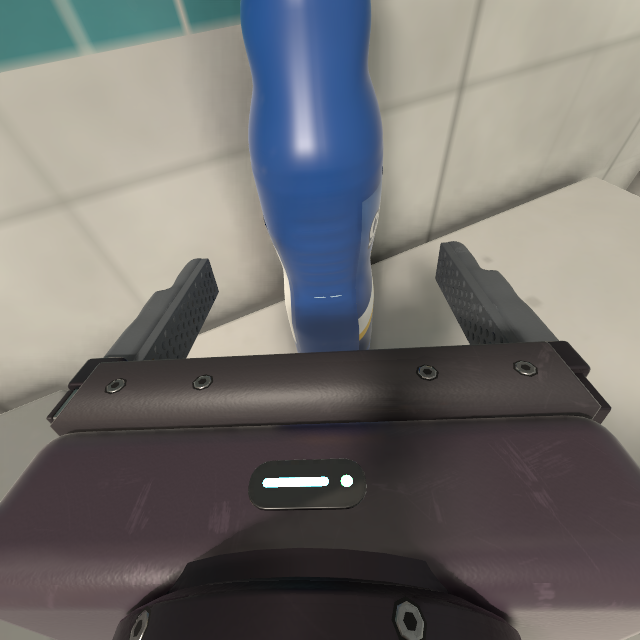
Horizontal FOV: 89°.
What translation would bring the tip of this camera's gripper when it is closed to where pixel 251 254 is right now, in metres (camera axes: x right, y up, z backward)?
(-0.062, 0.032, -0.124)

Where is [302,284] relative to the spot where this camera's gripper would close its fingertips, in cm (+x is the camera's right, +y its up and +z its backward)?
(-1.2, -0.5, -2.6)

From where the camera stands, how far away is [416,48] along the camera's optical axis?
0.743 ft

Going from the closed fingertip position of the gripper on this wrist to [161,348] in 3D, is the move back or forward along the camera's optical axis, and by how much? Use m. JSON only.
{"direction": "back", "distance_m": 0.049}

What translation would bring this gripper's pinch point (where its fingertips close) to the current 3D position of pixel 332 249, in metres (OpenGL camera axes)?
(0.004, 0.008, 0.005)

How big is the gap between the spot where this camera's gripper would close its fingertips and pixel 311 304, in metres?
0.04

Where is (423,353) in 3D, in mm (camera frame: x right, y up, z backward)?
(24, -8, -76)

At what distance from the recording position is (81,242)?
0.22m

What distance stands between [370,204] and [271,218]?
4.7cm

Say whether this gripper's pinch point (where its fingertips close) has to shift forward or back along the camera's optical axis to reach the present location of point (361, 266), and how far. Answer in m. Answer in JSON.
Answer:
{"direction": "forward", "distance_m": 0.019}

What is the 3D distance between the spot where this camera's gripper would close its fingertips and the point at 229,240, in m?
0.14

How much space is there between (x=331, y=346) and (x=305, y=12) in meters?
0.17

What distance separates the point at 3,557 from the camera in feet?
0.16

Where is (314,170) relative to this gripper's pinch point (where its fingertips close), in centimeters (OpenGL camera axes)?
(-0.4, 3.3, 3.4)

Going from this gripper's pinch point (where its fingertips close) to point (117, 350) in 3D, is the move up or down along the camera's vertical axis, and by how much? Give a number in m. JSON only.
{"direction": "down", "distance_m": 0.036}

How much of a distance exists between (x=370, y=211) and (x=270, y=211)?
0.153 feet

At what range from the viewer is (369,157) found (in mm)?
133

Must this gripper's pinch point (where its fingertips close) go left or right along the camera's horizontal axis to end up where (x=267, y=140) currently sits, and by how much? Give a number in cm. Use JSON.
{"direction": "left", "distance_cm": 2.3}

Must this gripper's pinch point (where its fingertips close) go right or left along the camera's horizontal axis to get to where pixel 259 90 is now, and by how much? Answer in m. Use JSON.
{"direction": "left", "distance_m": 0.025}

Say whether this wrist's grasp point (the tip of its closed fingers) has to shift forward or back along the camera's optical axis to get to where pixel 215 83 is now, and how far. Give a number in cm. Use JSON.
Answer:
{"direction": "forward", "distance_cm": 2.9}
